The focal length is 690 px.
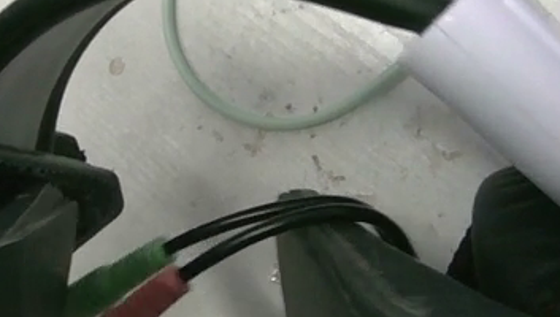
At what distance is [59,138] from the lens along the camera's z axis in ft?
0.533

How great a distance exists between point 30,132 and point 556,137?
102 millimetres

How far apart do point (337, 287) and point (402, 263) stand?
0.040ft

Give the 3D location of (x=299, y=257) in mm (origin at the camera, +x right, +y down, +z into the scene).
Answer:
(3, 17, 120)

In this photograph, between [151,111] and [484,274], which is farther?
[151,111]

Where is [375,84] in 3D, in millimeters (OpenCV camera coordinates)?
(29, -24, 222)

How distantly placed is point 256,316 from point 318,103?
74 millimetres

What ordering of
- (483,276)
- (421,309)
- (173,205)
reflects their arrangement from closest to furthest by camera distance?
(421,309) → (483,276) → (173,205)

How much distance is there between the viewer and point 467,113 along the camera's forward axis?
0.334 feet

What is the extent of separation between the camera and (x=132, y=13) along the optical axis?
0.249 m

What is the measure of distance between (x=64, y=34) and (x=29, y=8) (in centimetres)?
1.1

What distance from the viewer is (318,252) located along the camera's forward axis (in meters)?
0.105

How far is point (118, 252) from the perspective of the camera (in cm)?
25.1

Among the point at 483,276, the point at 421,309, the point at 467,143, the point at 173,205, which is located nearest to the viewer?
the point at 421,309

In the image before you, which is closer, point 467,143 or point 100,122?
point 467,143

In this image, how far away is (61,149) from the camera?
16.3 cm

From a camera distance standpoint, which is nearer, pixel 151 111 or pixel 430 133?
pixel 430 133

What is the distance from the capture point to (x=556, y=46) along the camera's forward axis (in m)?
0.098

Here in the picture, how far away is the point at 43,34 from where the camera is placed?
11.8cm

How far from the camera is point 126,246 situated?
0.250 m

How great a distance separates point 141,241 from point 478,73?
175mm

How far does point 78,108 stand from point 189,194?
0.184 ft

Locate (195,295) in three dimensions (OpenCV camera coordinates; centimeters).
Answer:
(-3.0, 4.8, 24.3)
